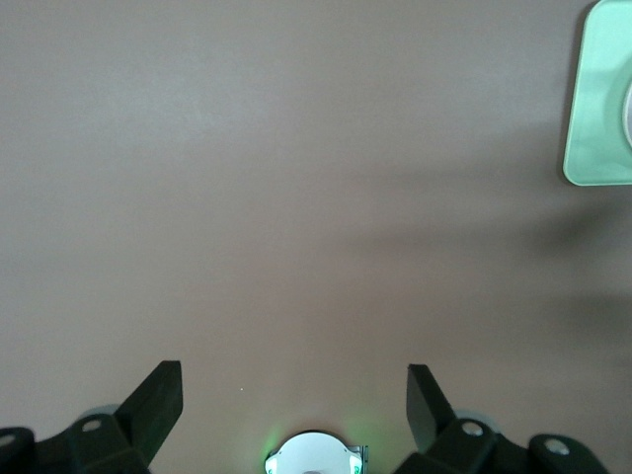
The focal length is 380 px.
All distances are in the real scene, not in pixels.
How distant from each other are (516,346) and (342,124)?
19.61 inches

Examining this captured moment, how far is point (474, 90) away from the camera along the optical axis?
0.570 meters

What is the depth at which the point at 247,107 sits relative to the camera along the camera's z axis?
1.872ft

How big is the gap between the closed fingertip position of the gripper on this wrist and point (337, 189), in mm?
466

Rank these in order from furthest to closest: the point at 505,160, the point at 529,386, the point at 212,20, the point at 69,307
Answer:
the point at 529,386 → the point at 69,307 → the point at 505,160 → the point at 212,20

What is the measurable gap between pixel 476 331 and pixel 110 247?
64.2cm

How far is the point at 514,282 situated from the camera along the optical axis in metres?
0.653

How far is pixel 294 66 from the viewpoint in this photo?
0.557m

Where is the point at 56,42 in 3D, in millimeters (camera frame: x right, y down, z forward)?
(-375, -283, 543)

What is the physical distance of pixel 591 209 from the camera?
62.2 cm

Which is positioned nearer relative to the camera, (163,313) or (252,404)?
(163,313)

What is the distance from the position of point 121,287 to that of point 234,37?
439 millimetres

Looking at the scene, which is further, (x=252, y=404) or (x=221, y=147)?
(x=252, y=404)

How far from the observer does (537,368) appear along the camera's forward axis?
698 mm

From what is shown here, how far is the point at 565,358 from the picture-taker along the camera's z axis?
2.276ft

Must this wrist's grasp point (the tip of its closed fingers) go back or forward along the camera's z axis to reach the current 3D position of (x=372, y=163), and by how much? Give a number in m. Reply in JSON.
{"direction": "forward", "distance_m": 0.432}

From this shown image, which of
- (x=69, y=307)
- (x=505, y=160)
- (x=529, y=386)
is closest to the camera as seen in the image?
(x=505, y=160)

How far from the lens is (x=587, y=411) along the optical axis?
0.725m

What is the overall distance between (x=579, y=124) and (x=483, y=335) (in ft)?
1.230

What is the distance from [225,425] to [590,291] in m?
0.702

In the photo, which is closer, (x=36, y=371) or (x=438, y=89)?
(x=438, y=89)

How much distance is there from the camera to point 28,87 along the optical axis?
21.94 inches

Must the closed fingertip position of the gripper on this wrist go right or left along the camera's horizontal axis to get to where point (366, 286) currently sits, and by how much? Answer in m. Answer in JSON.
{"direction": "right", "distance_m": 0.091}

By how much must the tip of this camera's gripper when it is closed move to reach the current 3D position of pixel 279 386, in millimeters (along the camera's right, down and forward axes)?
(-61, 204, 535)

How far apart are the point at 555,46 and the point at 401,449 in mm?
741

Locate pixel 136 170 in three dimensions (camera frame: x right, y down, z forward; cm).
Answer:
(-28.3, -11.0, 59.2)

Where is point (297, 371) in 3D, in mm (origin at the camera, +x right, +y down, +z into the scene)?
(-39, 236, 692)
